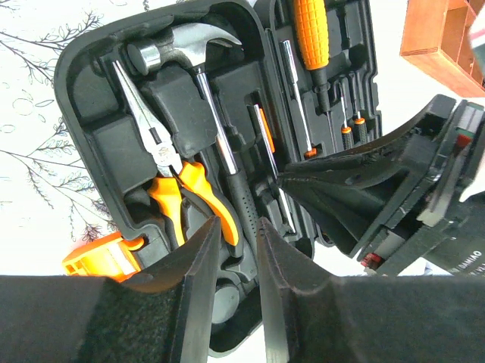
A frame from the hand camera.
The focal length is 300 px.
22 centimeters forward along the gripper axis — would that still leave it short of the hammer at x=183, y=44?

No

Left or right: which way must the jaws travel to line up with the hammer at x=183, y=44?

Left

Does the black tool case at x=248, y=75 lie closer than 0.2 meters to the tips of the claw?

Yes

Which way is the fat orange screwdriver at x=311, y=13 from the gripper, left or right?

Right

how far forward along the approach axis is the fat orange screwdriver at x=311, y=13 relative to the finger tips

169 millimeters

